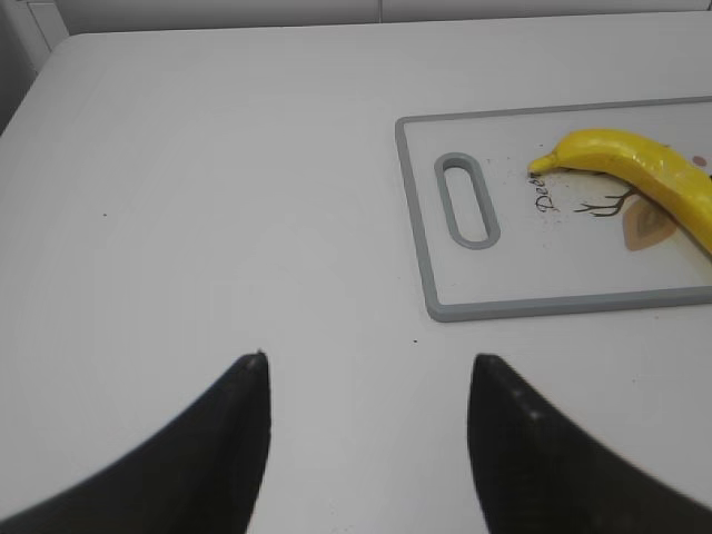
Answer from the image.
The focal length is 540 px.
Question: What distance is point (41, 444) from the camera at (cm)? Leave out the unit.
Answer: 34.0

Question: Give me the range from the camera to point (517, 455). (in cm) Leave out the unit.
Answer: 8.9

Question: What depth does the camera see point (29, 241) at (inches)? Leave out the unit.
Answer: 17.6

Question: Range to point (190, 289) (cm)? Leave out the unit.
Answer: 41.2

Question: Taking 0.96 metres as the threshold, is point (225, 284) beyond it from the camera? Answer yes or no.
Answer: No

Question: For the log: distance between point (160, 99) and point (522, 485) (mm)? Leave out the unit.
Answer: 565

